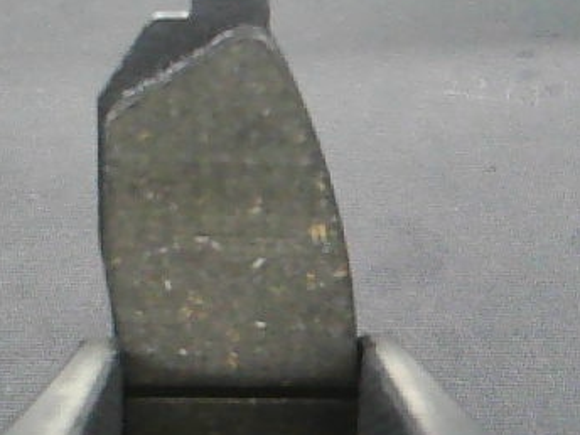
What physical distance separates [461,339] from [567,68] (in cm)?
28.8

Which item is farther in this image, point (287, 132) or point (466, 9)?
point (466, 9)

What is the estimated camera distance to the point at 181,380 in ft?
0.38

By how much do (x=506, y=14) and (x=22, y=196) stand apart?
0.42 m

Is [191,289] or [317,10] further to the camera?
[317,10]

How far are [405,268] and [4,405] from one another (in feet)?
0.75

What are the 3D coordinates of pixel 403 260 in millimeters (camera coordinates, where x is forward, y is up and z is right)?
(487, -25, 65)

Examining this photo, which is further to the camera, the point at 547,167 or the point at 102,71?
the point at 102,71

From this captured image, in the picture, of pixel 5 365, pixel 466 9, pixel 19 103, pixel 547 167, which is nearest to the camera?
pixel 5 365

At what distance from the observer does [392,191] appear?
533mm

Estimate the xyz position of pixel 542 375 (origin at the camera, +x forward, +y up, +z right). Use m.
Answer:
(0.426, -0.078, 0.124)

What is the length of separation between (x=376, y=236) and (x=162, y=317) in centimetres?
39.3

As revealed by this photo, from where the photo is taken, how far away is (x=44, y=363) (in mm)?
434

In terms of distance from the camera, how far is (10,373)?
0.43 metres

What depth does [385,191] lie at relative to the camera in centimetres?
53.4

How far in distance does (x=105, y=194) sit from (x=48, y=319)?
0.36m

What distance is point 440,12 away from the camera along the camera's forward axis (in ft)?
2.33

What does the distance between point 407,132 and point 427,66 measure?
8.9 centimetres

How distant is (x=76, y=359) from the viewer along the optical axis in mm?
104

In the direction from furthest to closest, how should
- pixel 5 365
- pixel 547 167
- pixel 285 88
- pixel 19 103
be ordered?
pixel 19 103, pixel 547 167, pixel 5 365, pixel 285 88

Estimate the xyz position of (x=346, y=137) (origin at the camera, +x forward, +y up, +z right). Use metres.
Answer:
(0.578, 0.056, 0.039)

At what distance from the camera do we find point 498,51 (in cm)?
65.9

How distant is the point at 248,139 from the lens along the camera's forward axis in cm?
11.1
